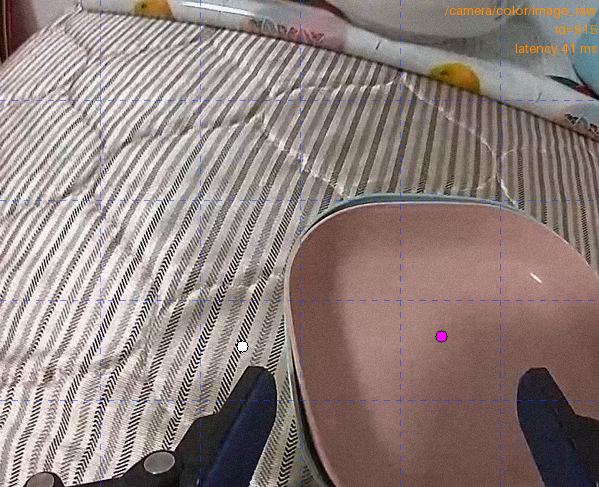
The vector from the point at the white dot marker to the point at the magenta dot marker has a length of 3.3 inches.
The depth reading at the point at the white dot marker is 7.2 inches.
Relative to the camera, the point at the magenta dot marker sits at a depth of 6.7 inches.
